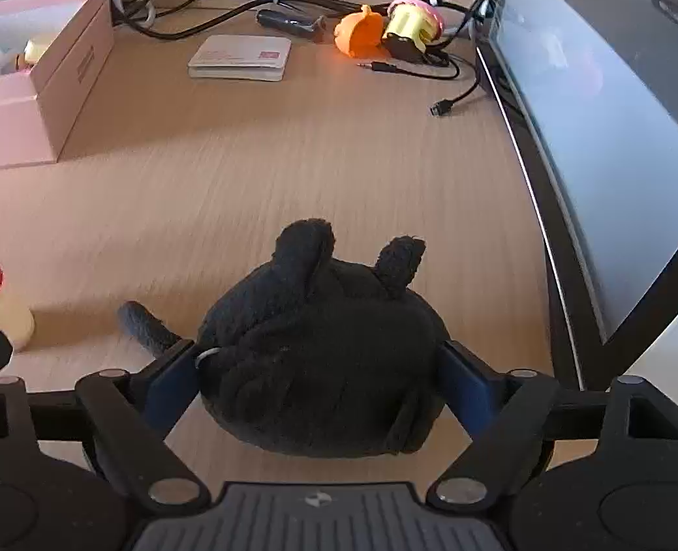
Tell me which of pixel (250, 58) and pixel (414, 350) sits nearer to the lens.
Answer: pixel (414, 350)
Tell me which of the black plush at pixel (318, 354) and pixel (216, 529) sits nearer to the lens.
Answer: pixel (216, 529)
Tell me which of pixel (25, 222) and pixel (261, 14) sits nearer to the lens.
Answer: pixel (25, 222)
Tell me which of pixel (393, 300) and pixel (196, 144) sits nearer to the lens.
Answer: pixel (393, 300)
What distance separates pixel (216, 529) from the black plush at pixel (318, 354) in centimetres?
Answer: ~7 cm
